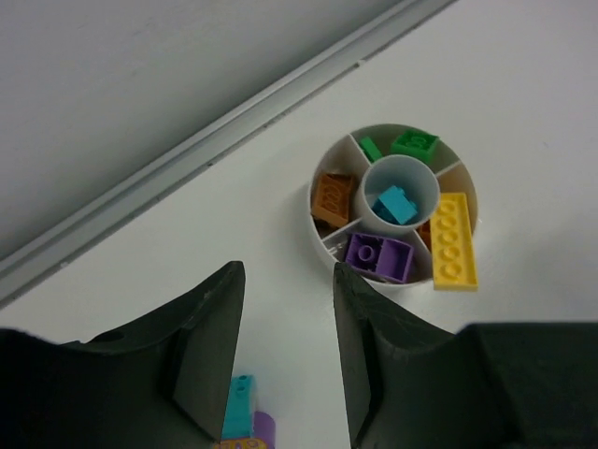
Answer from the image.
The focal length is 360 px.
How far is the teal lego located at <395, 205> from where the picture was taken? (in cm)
30.9 cm
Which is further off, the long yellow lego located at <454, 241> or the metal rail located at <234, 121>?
the metal rail
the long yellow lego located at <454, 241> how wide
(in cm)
3.3 cm
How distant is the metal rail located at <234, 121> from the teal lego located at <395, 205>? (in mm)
254 mm
